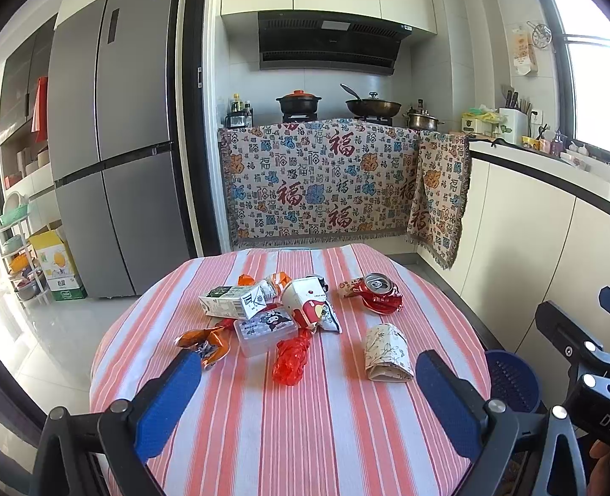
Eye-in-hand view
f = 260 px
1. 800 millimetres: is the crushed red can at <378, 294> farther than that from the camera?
Nope.
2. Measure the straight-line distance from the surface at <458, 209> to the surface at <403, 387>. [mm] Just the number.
951
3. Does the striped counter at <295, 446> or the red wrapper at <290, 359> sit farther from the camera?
red wrapper
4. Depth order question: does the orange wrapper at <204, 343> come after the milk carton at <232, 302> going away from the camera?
Nope.
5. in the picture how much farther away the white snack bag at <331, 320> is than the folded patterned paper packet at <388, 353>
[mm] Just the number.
94
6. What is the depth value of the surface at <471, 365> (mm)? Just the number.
307
